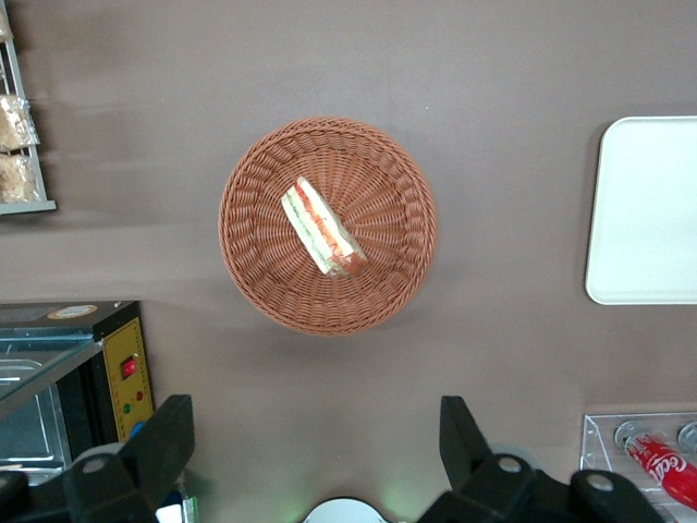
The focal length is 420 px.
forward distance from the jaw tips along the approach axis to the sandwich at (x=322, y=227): 37 centimetres
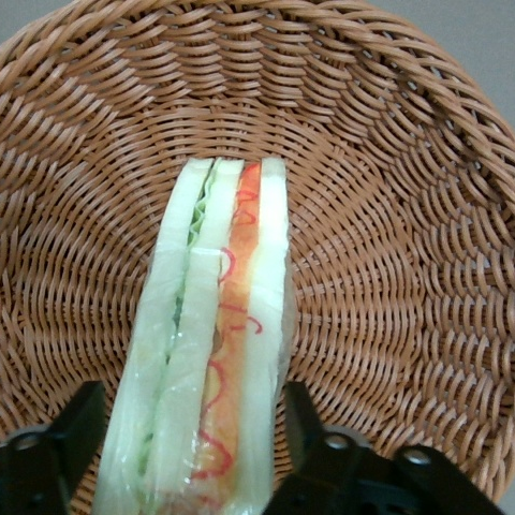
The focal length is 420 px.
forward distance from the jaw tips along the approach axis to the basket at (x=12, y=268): 7 centimetres
